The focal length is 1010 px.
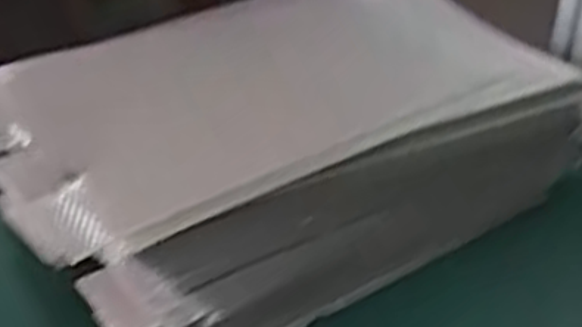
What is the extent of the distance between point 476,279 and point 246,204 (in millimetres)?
194

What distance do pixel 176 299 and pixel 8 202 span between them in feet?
0.77

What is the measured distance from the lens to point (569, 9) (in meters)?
0.75

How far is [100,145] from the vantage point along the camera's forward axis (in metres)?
0.75

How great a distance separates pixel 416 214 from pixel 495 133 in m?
0.08

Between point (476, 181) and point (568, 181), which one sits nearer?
point (476, 181)

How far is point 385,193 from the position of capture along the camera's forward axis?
62.3 centimetres

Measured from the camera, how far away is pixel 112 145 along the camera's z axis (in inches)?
29.55

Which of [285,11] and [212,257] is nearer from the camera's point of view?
[212,257]

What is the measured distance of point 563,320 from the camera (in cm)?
65.5

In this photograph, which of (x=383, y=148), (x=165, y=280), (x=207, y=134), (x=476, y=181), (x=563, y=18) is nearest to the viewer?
(x=165, y=280)

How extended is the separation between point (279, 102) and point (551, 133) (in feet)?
0.85

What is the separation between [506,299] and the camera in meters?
0.66

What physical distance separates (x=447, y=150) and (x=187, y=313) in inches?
7.63

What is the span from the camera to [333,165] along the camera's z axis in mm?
589

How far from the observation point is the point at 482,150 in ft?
2.17

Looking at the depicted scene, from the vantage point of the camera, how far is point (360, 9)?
0.87 meters

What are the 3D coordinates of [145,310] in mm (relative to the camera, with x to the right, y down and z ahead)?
(-80, 81, 570)

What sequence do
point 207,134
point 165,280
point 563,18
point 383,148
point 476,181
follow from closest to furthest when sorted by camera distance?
point 165,280, point 383,148, point 476,181, point 563,18, point 207,134

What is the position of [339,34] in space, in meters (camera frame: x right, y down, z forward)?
(0.042, -0.110, 0.866)

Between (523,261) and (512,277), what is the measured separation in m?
0.02

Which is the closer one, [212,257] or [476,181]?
[212,257]

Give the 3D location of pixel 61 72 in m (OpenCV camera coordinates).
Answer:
(-0.155, -0.061, 0.705)
